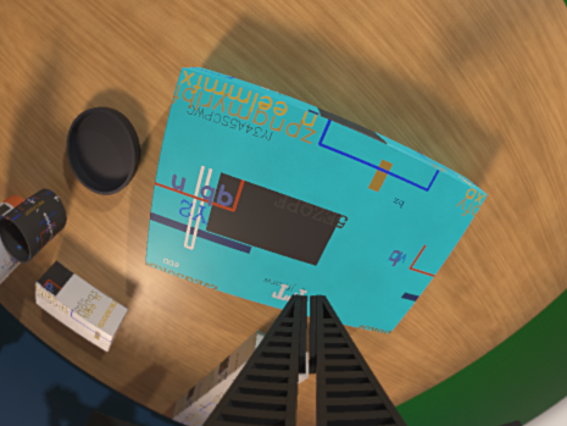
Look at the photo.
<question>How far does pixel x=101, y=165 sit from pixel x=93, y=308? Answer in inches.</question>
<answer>about 5.2 inches</answer>
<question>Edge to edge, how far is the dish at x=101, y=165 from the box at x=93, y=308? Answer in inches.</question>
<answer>about 4.2 inches</answer>
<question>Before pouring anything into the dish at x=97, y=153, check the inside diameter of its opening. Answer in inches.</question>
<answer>about 2.2 inches</answer>
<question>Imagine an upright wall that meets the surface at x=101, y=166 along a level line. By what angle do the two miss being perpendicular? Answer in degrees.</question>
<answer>about 0°</answer>
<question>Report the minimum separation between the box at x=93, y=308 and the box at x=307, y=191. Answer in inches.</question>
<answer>about 3.8 inches</answer>
